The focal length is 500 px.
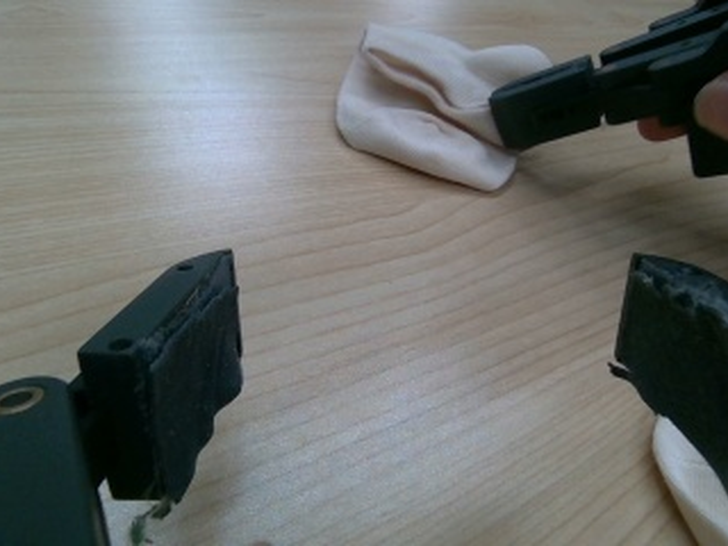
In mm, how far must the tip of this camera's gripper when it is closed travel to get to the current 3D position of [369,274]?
46

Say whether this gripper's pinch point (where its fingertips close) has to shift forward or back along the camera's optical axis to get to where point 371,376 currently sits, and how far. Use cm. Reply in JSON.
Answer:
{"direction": "forward", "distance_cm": 2.0}

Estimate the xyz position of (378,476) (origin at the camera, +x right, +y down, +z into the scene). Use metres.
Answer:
(0.004, 0.047, 0.115)

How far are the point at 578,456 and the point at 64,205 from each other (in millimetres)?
162

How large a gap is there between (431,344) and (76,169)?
0.409 feet

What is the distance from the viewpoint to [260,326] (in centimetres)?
13.5

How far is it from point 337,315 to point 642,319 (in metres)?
0.08

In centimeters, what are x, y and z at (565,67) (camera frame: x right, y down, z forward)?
(7.8, -7.9, 18.7)

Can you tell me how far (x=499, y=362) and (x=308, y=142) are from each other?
0.11 m

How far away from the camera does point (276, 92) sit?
214 mm

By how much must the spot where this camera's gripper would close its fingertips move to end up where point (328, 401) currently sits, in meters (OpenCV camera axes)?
(-0.022, 0.030, 0.013)

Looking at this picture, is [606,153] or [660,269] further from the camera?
[606,153]

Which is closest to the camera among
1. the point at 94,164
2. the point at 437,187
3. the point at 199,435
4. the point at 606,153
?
the point at 199,435

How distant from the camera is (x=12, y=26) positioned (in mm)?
205

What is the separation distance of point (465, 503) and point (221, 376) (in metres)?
0.07

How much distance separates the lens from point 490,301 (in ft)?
0.52

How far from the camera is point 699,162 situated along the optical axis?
0.586 ft

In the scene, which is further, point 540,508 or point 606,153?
point 606,153

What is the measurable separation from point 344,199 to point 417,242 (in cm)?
3.1

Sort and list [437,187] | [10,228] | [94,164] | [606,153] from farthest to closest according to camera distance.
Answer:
[606,153] → [437,187] → [94,164] → [10,228]

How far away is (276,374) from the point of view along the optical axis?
0.13 meters

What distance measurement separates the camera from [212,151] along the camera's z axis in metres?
0.18

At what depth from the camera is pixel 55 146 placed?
0.16 metres

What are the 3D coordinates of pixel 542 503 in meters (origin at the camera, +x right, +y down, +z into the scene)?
(0.043, 0.056, 0.118)

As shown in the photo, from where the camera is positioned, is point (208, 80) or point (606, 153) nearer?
point (208, 80)

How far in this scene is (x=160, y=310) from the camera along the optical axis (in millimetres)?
71

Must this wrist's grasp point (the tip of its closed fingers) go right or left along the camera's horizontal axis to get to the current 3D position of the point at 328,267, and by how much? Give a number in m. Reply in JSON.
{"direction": "left", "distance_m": 0.024}
